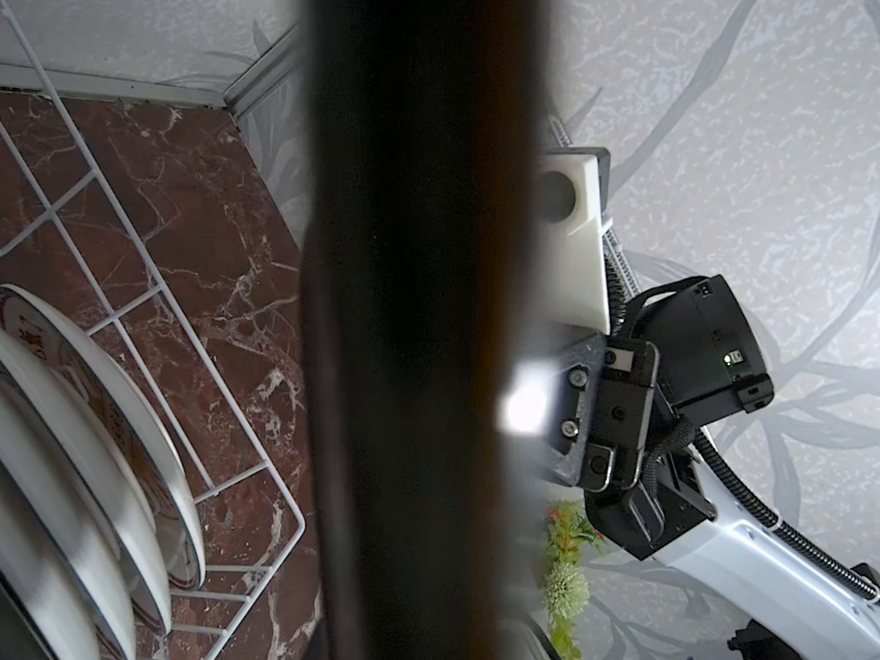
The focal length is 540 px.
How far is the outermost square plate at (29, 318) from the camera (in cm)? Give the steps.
True size ≈ 15.8 cm
Edges: (20, 287), (204, 558)
Apparent size = √((204 - 20)² + (558 - 287)²) = 328 px
Distance from the camera = focal length × true size / apparent size = 540 × 15.8 / 328 = 26.0 cm
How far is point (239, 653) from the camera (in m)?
0.46
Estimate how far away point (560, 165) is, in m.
0.24
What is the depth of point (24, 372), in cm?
22.8
